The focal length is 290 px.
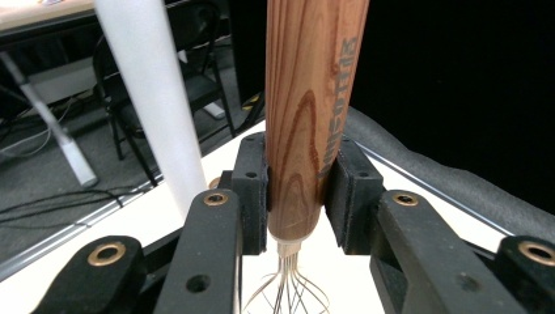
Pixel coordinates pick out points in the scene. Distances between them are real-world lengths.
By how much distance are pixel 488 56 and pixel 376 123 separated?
64.2 cm

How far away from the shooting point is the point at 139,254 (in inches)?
2.44

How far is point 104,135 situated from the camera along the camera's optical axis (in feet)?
5.18

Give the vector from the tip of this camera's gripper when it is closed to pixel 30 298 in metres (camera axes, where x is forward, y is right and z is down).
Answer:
(0.272, -0.345, 0.191)

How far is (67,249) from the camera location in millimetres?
436

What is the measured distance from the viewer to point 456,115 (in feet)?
3.68

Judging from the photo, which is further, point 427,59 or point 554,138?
point 427,59

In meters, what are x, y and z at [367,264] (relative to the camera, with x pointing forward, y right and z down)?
(0.416, 0.132, 0.158)

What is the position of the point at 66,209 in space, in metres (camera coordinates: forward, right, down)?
(1.226, -0.919, 0.230)

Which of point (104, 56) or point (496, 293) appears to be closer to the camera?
point (496, 293)

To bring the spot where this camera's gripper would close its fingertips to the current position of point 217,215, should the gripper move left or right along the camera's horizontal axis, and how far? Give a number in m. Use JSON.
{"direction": "left", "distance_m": 0.024}

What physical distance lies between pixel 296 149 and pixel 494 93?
1.17 meters

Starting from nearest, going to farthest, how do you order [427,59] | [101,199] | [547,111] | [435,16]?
[547,111], [435,16], [427,59], [101,199]

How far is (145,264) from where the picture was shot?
0.07 m

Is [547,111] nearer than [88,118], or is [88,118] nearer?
[547,111]

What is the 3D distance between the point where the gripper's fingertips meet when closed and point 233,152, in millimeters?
485

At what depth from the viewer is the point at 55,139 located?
1553mm

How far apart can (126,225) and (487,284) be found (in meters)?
0.51

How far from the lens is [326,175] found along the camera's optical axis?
0.307ft

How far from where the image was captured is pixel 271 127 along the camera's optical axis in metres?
0.09

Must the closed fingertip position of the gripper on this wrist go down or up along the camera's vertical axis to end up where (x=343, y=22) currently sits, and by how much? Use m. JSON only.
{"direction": "up", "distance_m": 0.033}

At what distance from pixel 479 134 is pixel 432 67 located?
316mm

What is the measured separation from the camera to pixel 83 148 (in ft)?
4.93

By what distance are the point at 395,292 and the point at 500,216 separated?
1358 mm

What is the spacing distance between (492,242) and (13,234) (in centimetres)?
157.6

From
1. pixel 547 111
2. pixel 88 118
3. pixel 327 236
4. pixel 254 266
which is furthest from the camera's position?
pixel 88 118

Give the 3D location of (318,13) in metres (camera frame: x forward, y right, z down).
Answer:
(0.063, 0.009, -0.032)
